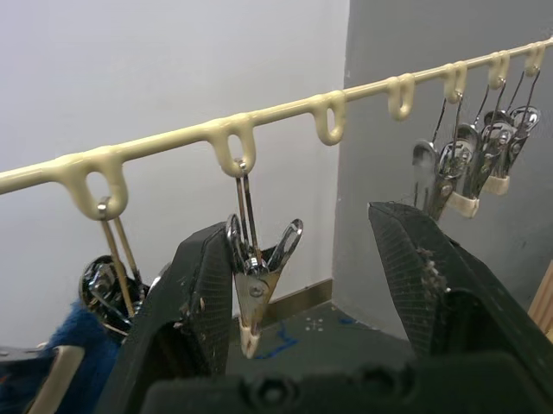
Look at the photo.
Depth of the spot at (151,47) from the viewer?
0.570 metres

Estimate depth: the spot at (168,299).
0.070 metres

I want to know how far the spot at (476,334) is from the camera.
0.065 metres

Distance from camera: which is greater, the spot at (191,249) or the spot at (249,267)?
the spot at (249,267)

How far from the camera would you say the spot at (251,18) is?
0.632 metres

How far does the spot at (92,75) lie from the point of view of this shot?
0.547 metres

